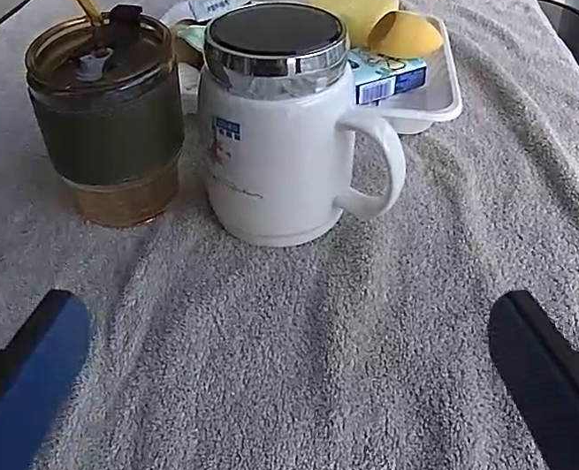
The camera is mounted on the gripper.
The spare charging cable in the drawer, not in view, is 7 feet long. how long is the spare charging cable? The spare charging cable is 7 feet long.
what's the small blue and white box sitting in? The small blue and white box is in the white tray.
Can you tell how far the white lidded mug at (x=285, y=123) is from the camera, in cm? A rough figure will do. Somewhere near 26 centimeters.
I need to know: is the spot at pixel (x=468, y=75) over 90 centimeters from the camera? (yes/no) No
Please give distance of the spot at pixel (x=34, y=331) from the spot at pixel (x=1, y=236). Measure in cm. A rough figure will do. I'd say 26 centimeters.
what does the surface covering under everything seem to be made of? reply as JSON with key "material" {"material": "fabric"}
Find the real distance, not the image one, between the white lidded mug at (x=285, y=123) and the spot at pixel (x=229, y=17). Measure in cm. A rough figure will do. About 7 centimeters.
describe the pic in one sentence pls A white mug with a shiny dark lid and an amber cup with a dark sleeve stand on a grey cloth, with a white tray of items behind them and two gripper fingers at the lower edges.
